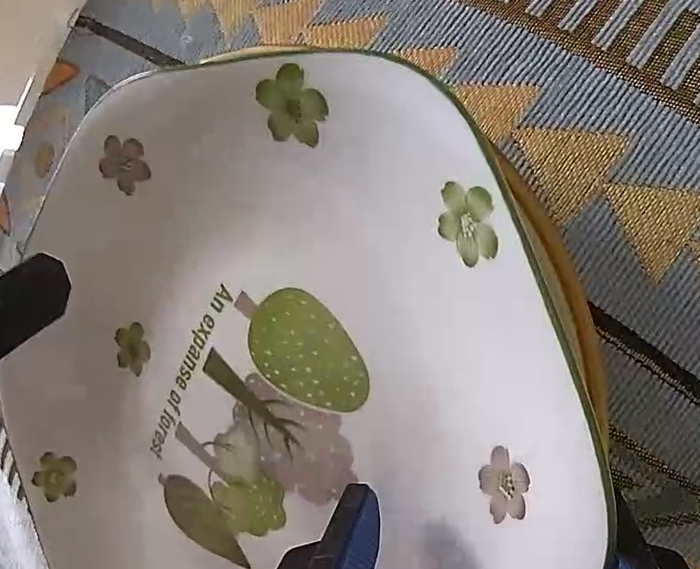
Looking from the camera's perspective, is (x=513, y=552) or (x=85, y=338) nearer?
(x=513, y=552)

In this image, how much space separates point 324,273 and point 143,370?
2.57 inches

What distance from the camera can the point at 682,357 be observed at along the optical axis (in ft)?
0.369

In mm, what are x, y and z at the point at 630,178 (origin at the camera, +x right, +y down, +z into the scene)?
(66, -27, 119)

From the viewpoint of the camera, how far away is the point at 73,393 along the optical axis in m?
0.146

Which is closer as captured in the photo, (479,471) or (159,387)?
(479,471)

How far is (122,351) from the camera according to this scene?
0.503 ft

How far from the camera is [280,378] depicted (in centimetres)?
14.0

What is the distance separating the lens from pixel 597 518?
8.1 cm

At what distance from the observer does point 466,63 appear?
13.8cm

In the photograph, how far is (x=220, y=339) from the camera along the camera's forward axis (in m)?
0.148

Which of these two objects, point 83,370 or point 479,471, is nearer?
point 479,471

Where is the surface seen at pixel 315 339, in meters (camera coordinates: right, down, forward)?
(-0.009, 0.013, 0.136)

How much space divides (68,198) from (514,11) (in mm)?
130

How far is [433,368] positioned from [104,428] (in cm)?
10.1

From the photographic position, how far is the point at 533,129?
0.424 feet

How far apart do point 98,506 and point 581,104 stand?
0.174 metres

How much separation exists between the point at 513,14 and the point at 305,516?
0.145 m

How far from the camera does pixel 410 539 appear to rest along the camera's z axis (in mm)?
116

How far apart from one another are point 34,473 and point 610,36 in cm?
19.9

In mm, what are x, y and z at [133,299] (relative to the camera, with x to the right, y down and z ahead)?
(-64, 3, 153)
